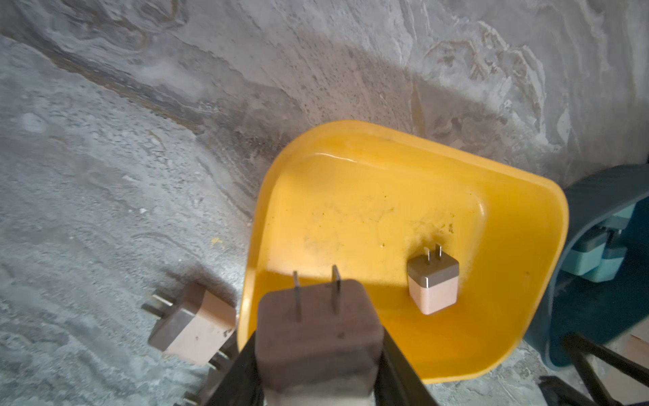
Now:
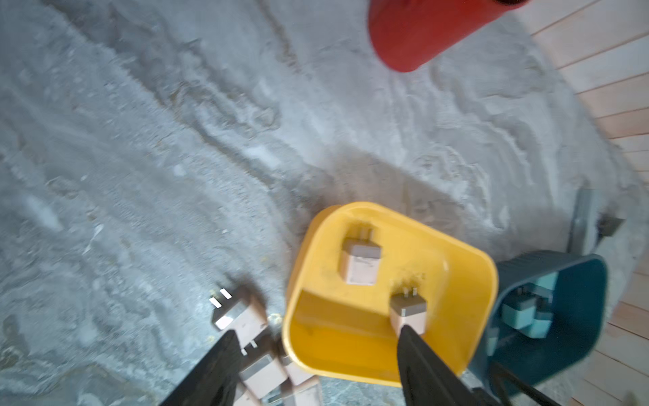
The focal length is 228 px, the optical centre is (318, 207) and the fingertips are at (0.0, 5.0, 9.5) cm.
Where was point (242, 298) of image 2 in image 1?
[185, 303]
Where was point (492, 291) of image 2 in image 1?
[561, 235]
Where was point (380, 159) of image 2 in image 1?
[372, 57]
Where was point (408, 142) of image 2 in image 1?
[415, 22]
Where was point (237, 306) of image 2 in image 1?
[180, 313]
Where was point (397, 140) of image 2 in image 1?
[397, 19]
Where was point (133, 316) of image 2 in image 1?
[44, 346]
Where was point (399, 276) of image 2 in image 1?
[416, 234]
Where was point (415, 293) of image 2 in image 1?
[441, 252]
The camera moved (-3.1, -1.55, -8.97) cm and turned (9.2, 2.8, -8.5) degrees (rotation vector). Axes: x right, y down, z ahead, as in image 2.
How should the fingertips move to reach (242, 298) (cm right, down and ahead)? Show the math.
Same point in image 1: (185, 303)
Lens distortion: small
With the camera's turn undone = (185, 303) rotated by (-9.2, -2.8, 8.5) degrees = (141, 329)
Shift in x = 141 - 242 = -101 px
Pixels from centre = 141 - 318 = -177 px
Depth = (focal length × move right - pixels from centre × move ahead) / shift = (228 × (-3.1) - (-177) × (-8.97)) / (-101) = (-706.8 - 1587.69) / (-101) = -2294.49 / (-101) = 22.7 cm
Right of the camera ≈ -7.6 cm
Down from the camera ≈ 8.5 cm
From the fingertips = (right, down, depth) - fingertips = (-7.6, 8.5, 22.7) - (0.0, 5.0, 9.5) = (-7.6, 3.5, 13.2) cm
Is that point where the fingertips would close? no
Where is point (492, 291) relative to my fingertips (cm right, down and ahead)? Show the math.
Same point in image 1: (561, 235)
Lens distortion: small
With the camera's turn undone = (561, 235) rotated by (-9.2, -2.8, 8.5) degrees = (539, 306)
Shift in x = 539 - 492 = 47 px
Pixels from centre = 539 - 318 = 221 px
Depth = (focal length × move right - pixels from centre × move ahead) / shift = (228 × (-3.1) - 221 × (-8.97)) / 47 = (-706.8 - (-1982.37)) / 47 = 1275.57 / 47 = 27.1 cm
Right of the camera ≈ 20.8 cm
Down from the camera ≈ 9.3 cm
From the fingertips = (right, down, depth) - fingertips = (20.8, 9.3, 27.1) - (0.0, 5.0, 9.5) = (20.8, 4.3, 17.6) cm
Is that point where the fingertips would close? no
